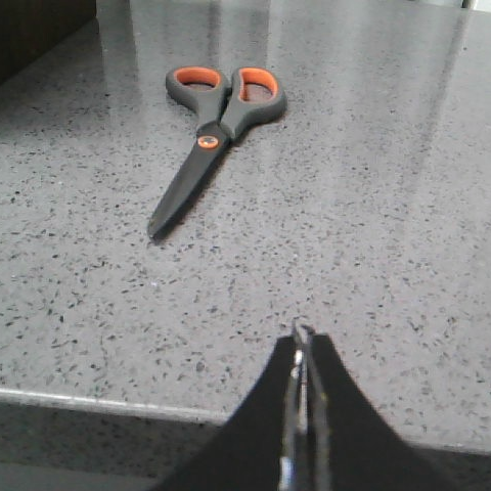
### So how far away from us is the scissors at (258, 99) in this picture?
The scissors at (258, 99) has a depth from the camera of 11.5 inches.

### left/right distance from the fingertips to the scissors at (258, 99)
With respect to the gripper tips, the lateral displacement of the scissors at (258, 99) is 1.1 inches left.

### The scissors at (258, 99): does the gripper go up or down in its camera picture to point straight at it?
In my own camera frame, to point at the scissors at (258, 99) I have to go up.

